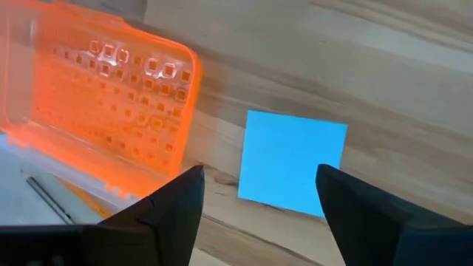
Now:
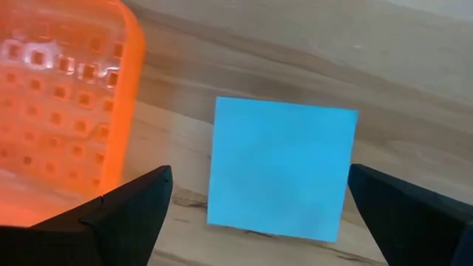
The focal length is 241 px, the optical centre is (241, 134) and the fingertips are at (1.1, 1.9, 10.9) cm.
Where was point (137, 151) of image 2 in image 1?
[192, 143]
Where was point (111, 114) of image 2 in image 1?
[179, 118]
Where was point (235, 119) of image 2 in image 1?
[259, 127]
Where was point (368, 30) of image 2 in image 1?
[358, 68]
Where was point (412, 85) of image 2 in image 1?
[391, 108]
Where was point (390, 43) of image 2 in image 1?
[375, 78]
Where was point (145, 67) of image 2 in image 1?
[203, 88]
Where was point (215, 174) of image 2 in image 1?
[245, 164]
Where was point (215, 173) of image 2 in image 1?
[245, 163]
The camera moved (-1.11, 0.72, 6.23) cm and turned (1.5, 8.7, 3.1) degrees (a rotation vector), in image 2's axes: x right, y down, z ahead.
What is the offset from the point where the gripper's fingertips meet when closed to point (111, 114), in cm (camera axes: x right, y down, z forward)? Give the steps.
In image 1: (179, 118)
Lens distortion: small, but the shift is too small to rely on once the turn is undone
Estimated depth ≈ 15.0 cm
Right of the camera = (x − centre x) × depth ÷ focal length = (111 − 241) × 15.0 ÷ 241 = -8.1 cm
Down from the camera = (y − centre y) × depth ÷ focal length = (114 − 134) × 15.0 ÷ 241 = -1.2 cm
From the fingertips = (right, down, depth) − fingertips = (-8.1, -1.2, 15.0) − (1.1, 1.9, 10.9) = (-9.2, -3.1, 4.1) cm
Between the fingers? no
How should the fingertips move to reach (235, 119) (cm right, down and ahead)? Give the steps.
In image 1: (259, 127)
Lens distortion: small
Without the rotation = (259, 127) rotated by (-1.5, -8.7, -3.1) degrees = (222, 133)
Parallax in y = 133 − 119 = 14 px
Pixels from centre = 133 − 134 = -1 px
Depth = (focal length × move down − pixels from centre × move ahead) ÷ parallax = (241 × 0.72 − (-1) × 6.23) ÷ 14 = (173.52 − (-6.23)) ÷ 14 = 179.75 ÷ 14 = 12.8 cm
Right of the camera = (x − centre x) × depth ÷ focal length = (235 − 241) × 12.8 ÷ 241 = -0.3 cm
Down from the camera = (y − centre y) × depth ÷ focal length = (119 − 134) × 12.8 ÷ 241 = -0.8 cm
From the fingertips = (right, down, depth) − fingertips = (-0.3, -0.8, 12.8) − (1.1, 1.9, 10.9) = (-1.4, -2.7, 1.9) cm
Between the fingers? no
